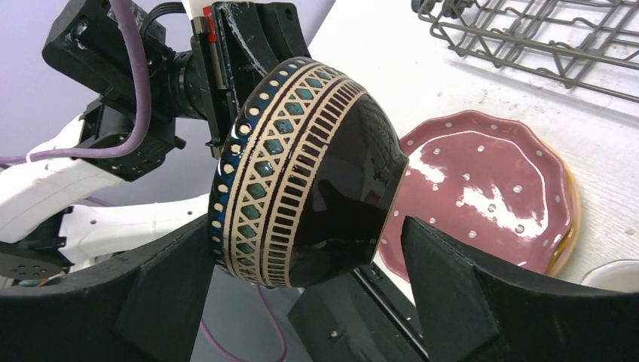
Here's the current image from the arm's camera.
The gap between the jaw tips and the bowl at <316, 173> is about 1.6 inches.
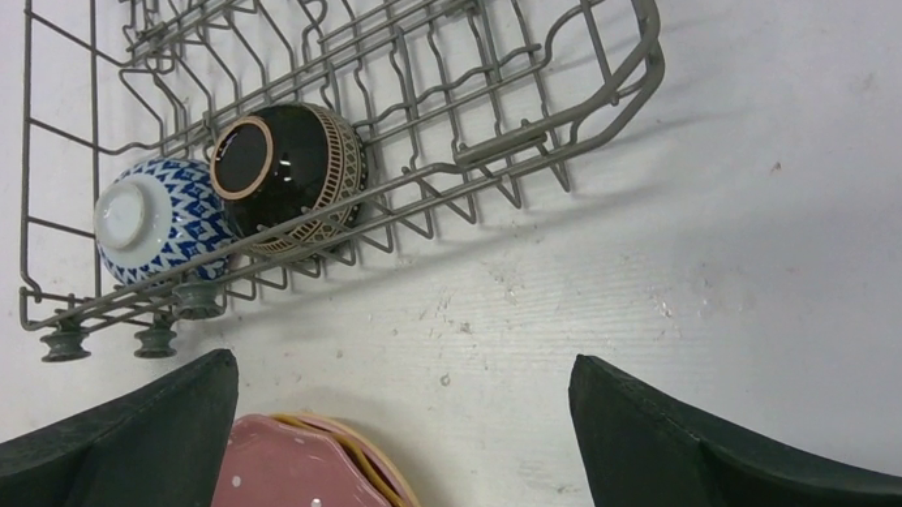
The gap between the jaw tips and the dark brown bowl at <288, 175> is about 8.8 inches.
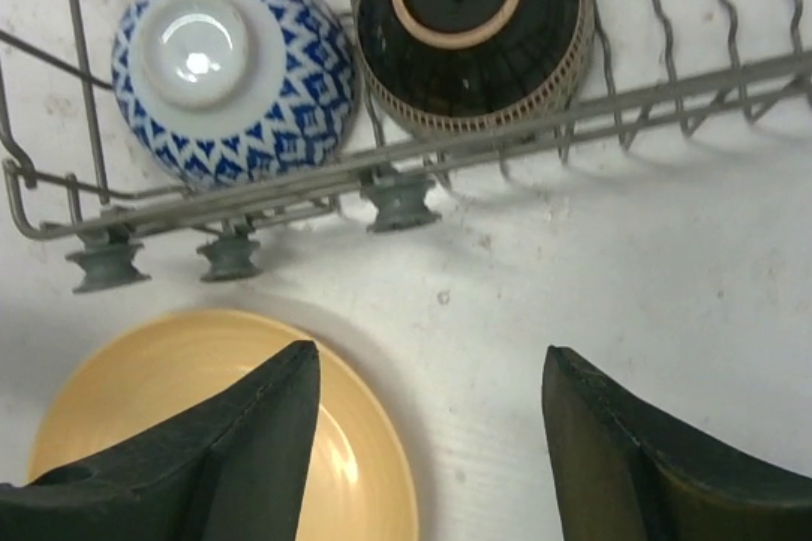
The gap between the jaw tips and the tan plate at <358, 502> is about 7.7 inches.
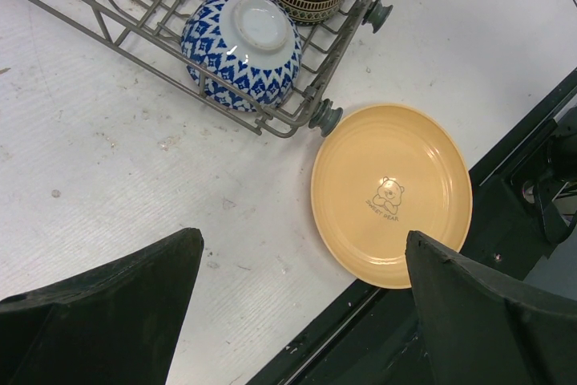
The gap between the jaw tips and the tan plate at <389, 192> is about 10.4 inches.
